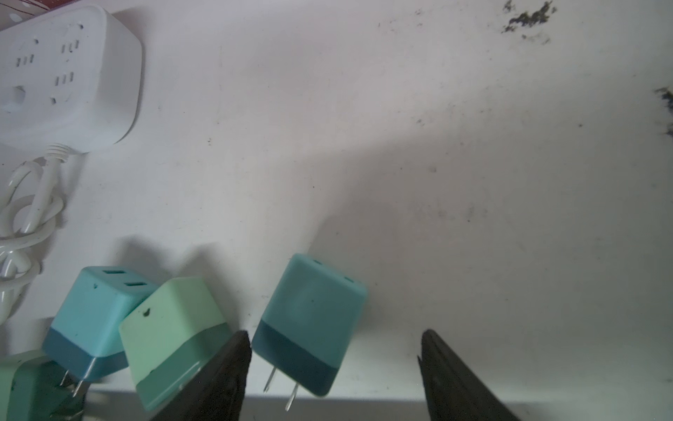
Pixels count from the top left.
Going sideways, which direction moves the gripper away from the blue plug @ (96, 316): right or left?
[1] right
[2] left
-> [1] right
In terms of horizontal position, does the teal plug @ (309, 320) sit left of the gripper?
[1] Yes
[2] No
-> [1] Yes
Going by the photo, to move the teal plug @ (309, 320) to where the green plug @ (171, 335) is, would you go right or left?
[1] right
[2] left
-> [2] left
